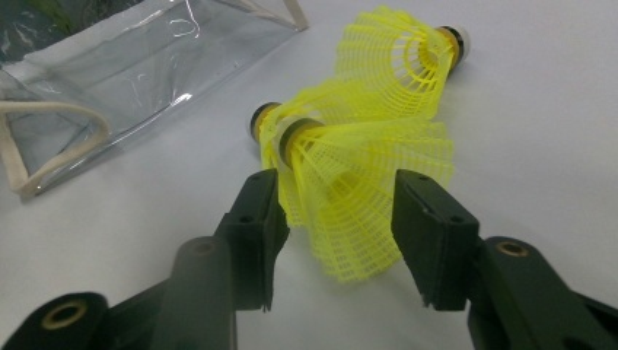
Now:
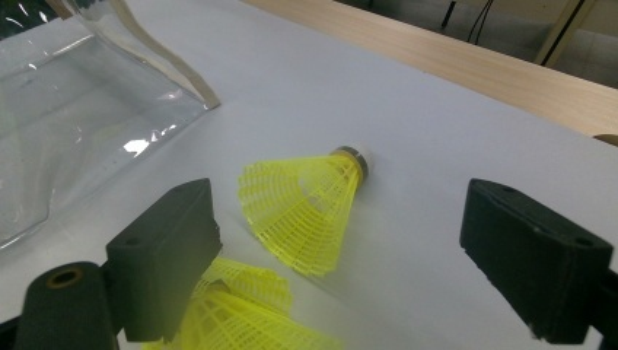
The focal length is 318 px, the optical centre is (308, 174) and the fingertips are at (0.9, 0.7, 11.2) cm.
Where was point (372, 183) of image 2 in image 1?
[466, 70]
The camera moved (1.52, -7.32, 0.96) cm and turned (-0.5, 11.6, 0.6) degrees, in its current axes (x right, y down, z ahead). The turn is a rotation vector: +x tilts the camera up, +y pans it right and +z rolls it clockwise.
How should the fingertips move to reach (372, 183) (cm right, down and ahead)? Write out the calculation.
Match in image 1: (466, 70)
Lens distortion: small
Corrected for the turn = (466, 70) rotated by (0.5, -11.6, -0.6) degrees = (391, 73)
Disparity in y = 73 − 183 = -110 px
Pixels from centre = 73 − 174 = -101 px
Depth = (focal length × move down − pixels from centre × move ahead) / disparity = (318 × (-7.32) − (-101) × 0.96) / (-110) = (-2327.76 − (-96.96)) / (-110) = -2230.8 / (-110) = 20.3 cm
Right of the camera = (x − centre x) × depth / focal length = (372 − 308) × 20.3 / 318 = 4.1 cm
Down from the camera = (y − centre y) × depth / focal length = (183 − 174) × 20.3 / 318 = 0.6 cm
From the fingertips = (right, down, depth) − fingertips = (4.1, 0.6, 20.3) − (0.9, 0.7, 11.2) = (3.2, -0.1, 9.1) cm
Between the fingers? no
